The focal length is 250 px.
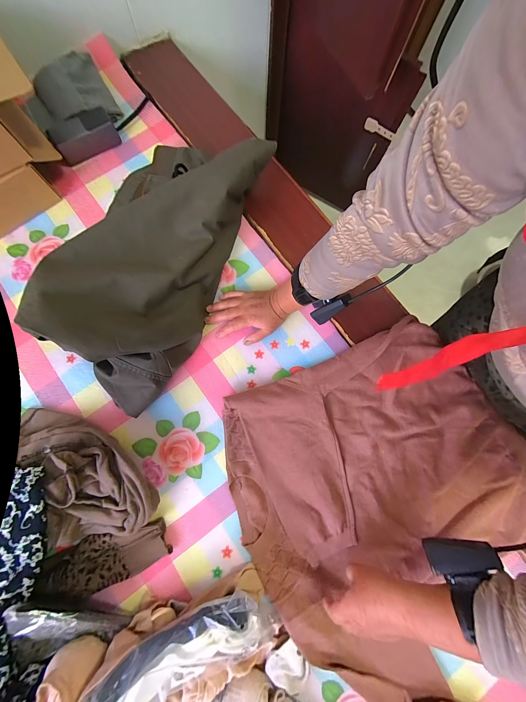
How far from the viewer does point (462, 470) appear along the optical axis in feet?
1.46

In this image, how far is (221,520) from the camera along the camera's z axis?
45.1 cm

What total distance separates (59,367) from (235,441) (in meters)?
0.36

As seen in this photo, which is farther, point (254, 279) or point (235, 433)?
point (254, 279)

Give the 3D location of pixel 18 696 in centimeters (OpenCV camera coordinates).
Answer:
(-35.0, 49.3, 36.4)

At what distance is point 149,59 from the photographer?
24.65 inches

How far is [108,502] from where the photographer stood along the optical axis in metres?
0.40

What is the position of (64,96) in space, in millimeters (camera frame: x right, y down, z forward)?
(-435, -559, 559)

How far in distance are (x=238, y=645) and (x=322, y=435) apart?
30.9cm

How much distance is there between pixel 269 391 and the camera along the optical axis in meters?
0.46

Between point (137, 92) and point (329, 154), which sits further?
point (329, 154)

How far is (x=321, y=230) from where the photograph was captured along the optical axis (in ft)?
1.81

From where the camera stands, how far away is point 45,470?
39.7 cm

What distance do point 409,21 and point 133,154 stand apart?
665mm

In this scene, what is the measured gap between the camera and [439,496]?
0.45 metres

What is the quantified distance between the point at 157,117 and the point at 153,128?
34mm

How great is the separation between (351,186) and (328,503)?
1.32m

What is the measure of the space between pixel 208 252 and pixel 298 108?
130.9 centimetres

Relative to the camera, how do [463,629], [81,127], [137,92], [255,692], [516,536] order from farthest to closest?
[137,92], [81,127], [516,536], [255,692], [463,629]

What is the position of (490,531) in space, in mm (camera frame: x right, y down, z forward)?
(389, 309, 436)

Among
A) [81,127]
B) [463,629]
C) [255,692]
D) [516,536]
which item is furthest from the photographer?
[81,127]

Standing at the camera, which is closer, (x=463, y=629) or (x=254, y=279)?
(x=463, y=629)

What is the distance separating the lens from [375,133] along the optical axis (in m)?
0.94
